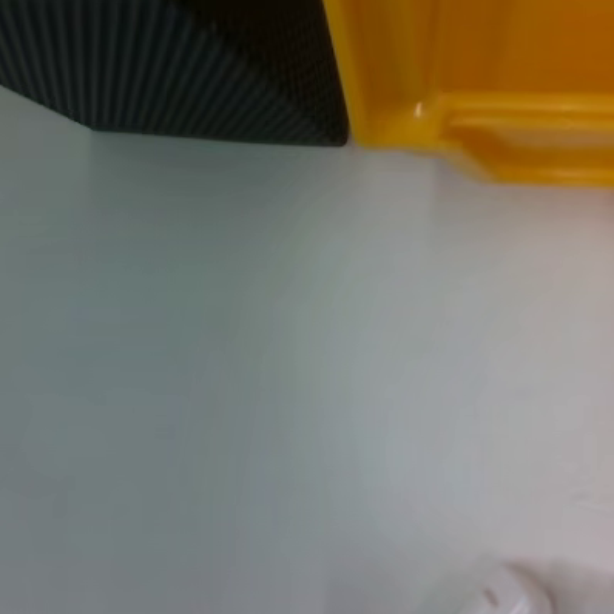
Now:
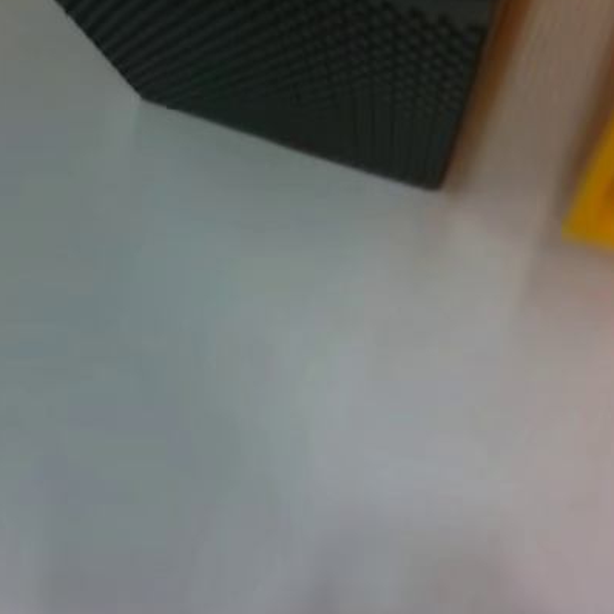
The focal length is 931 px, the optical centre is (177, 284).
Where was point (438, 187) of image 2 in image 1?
[344, 143]
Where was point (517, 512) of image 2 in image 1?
[469, 417]
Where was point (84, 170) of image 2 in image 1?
[59, 201]
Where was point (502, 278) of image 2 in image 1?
[415, 210]
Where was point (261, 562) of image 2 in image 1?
[259, 506]
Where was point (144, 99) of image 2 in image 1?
[95, 131]
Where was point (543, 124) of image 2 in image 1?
hidden
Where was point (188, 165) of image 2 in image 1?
[140, 177]
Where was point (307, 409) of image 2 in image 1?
[273, 363]
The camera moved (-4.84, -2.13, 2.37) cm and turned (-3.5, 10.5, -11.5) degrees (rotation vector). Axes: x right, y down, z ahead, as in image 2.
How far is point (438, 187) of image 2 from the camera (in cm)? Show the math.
Same point in image 1: (344, 143)
Lens distortion: small
Without the rotation = (344, 143) rotated by (3.5, -10.5, 11.5) degrees = (204, 107)
Disparity in x = 204 - 438 = -234 px
Pixels from centre = 204 - 177 = 27 px
Depth = (focal length * move right - pixels from centre * move ahead) / disparity = (931 * (-4.84) - 27 * 2.37) / (-234) = (-4506.04 - 63.99) / (-234) = -4570.03 / (-234) = 19.5 cm
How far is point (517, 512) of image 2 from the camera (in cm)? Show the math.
Same point in image 1: (469, 417)
Lens distortion: small
Without the rotation = (469, 417) rotated by (3.5, -10.5, 11.5) degrees = (264, 392)
Disparity in x = 264 - 517 = -253 px
Pixels from centre = 264 - 177 = 87 px
Depth = (focal length * move right - pixels from centre * move ahead) / disparity = (931 * (-4.84) - 87 * 2.37) / (-253) = (-4506.04 - 206.19) / (-253) = -4712.23 / (-253) = 18.6 cm
